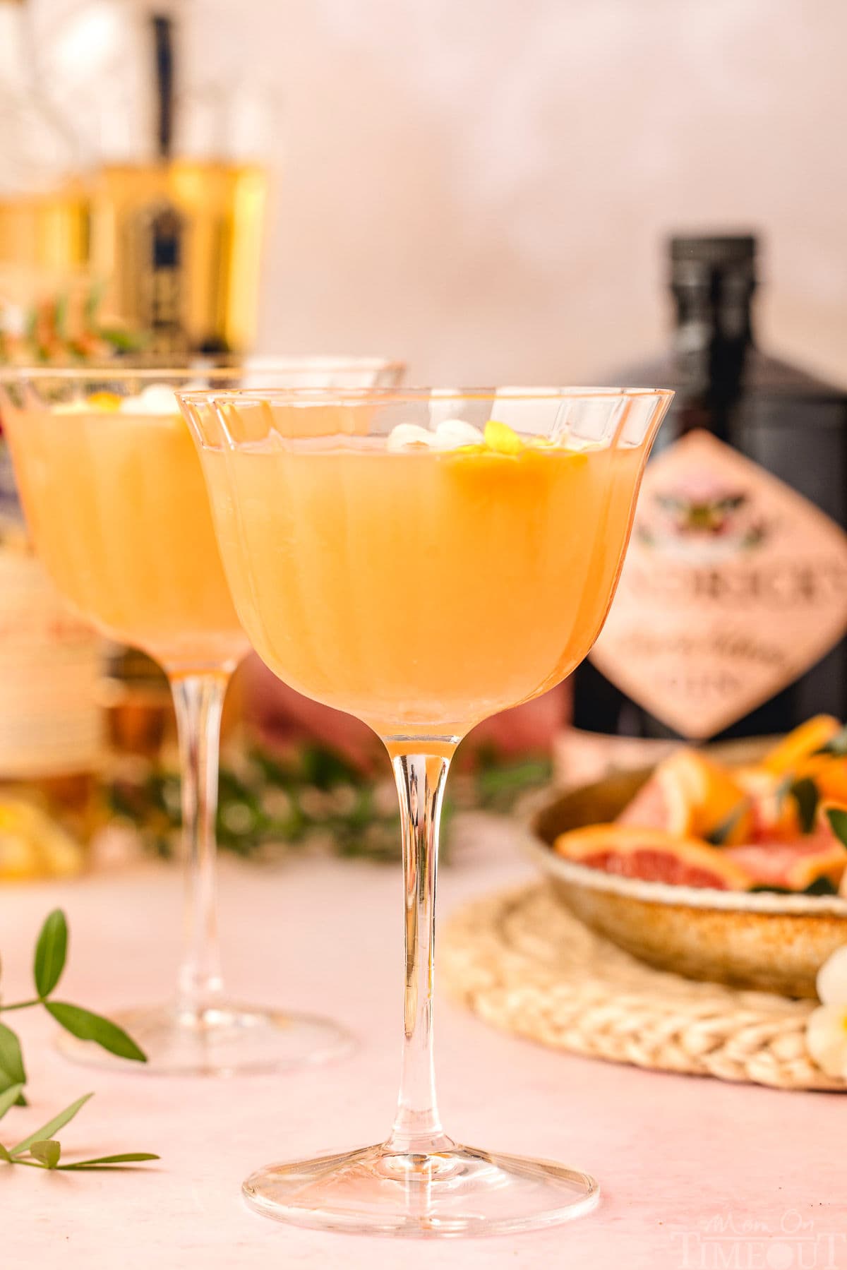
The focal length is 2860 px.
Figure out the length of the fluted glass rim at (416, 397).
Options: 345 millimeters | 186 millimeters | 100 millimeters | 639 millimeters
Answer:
100 millimeters
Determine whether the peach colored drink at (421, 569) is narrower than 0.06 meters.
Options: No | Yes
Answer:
No
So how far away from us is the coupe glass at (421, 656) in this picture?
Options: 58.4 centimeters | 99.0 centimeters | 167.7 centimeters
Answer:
58.4 centimeters
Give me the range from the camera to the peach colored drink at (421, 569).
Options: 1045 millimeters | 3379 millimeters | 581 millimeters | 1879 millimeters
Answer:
581 millimeters
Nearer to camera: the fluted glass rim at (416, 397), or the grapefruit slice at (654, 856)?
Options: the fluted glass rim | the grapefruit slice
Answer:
the fluted glass rim
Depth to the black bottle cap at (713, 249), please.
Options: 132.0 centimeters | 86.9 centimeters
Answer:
86.9 centimeters
